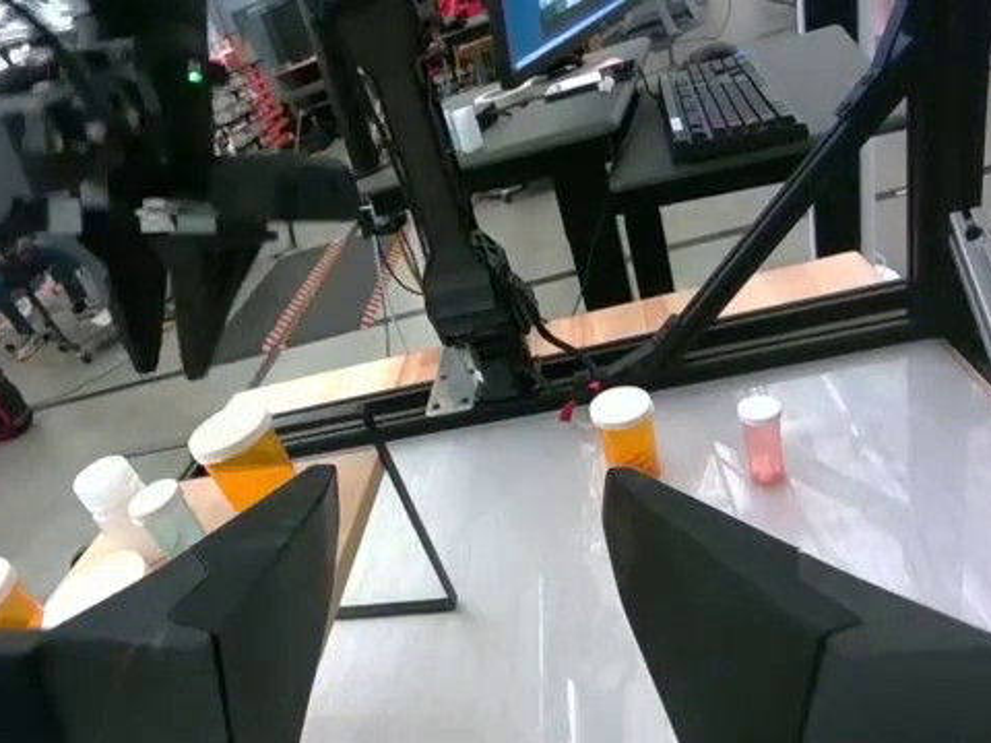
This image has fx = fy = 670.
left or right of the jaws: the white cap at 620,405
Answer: Right.
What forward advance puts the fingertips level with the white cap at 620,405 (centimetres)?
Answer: 37.1 centimetres.
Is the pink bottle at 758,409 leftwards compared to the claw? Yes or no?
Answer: No.
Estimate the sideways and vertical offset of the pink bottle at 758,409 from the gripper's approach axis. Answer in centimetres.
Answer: Right: 22.6 centimetres and down: 12.1 centimetres.
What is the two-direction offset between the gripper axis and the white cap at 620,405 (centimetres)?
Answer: Right: 14.5 centimetres and down: 13.6 centimetres.
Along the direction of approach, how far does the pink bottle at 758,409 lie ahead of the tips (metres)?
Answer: 0.326 metres.
